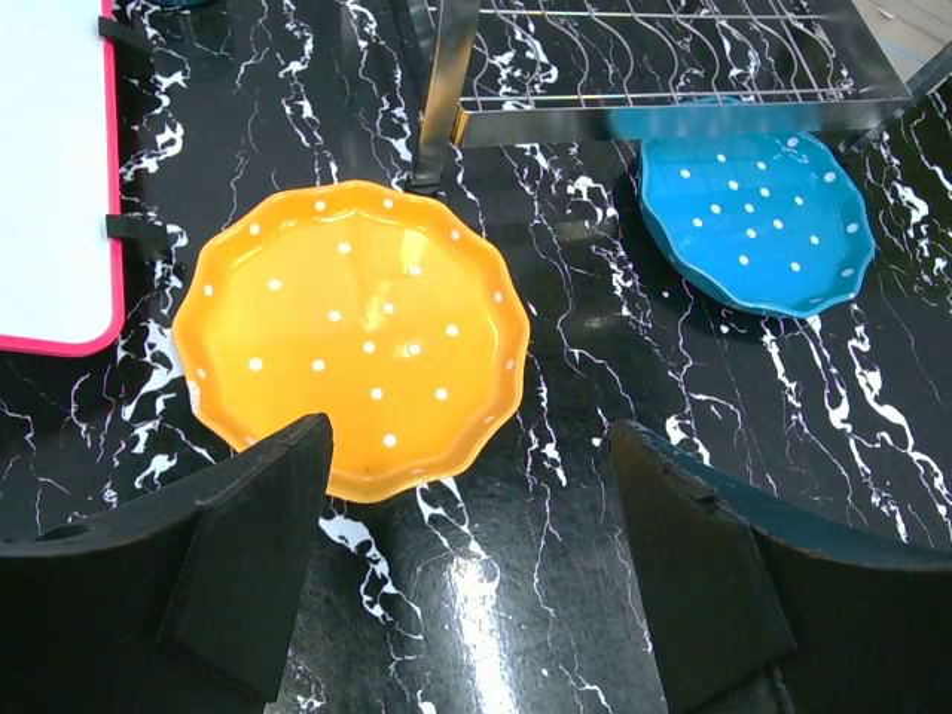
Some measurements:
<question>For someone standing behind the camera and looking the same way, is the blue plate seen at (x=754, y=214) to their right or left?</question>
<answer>Right.</answer>
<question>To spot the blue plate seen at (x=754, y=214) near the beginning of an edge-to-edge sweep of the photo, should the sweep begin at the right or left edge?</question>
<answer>Right.</answer>
